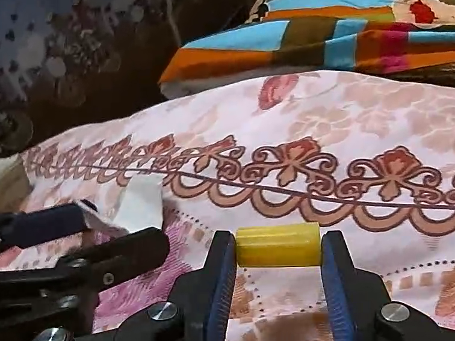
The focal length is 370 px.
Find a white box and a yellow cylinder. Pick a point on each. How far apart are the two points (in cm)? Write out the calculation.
White box: pixel (141, 205), depth ~ 18.6 cm
Yellow cylinder: pixel (276, 246), depth ~ 12.4 cm
Gap in the image plane ~ 7.1 cm
Depth gap = 18.6 - 12.4 = 6.2 cm
Straight-line distance = sqrt(gap in the image plane**2 + depth gap**2) = sqrt(7.1**2 + 6.2**2) = 9.4 cm
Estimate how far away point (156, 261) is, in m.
0.16
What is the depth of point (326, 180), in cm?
16.9
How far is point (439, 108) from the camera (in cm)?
18.3
